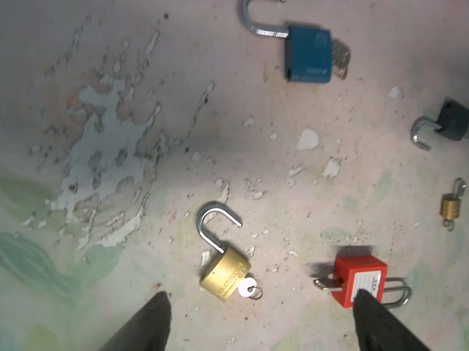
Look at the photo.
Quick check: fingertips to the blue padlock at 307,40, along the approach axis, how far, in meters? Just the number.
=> 0.127
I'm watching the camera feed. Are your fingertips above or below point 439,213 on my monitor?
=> below
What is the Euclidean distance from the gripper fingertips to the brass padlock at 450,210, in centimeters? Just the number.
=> 26.1
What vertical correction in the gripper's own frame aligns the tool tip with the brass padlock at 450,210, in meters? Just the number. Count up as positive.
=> -0.053
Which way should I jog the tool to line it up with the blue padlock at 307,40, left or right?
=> right
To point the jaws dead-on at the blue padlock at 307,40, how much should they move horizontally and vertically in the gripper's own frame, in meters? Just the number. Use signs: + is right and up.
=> (0.039, 0.099)
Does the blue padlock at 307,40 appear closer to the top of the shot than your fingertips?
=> yes
